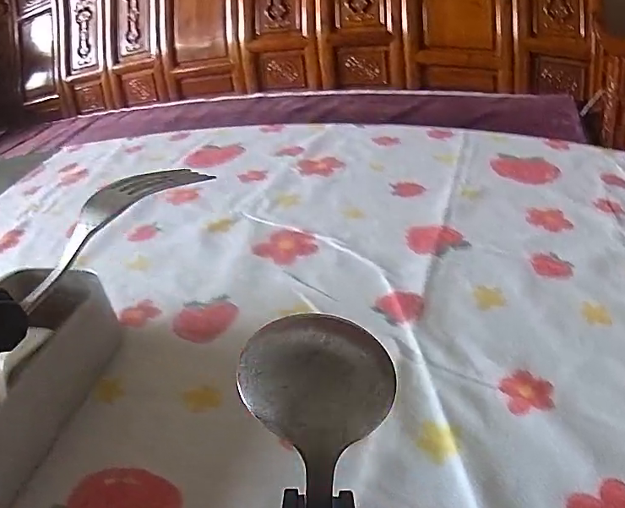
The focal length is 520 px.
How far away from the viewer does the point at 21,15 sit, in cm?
158.3

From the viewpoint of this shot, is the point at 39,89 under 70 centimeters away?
Nope.

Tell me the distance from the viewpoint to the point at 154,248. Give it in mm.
483

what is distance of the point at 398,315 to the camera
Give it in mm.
353

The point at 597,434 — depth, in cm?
24.8

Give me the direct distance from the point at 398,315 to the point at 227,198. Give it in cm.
26.6

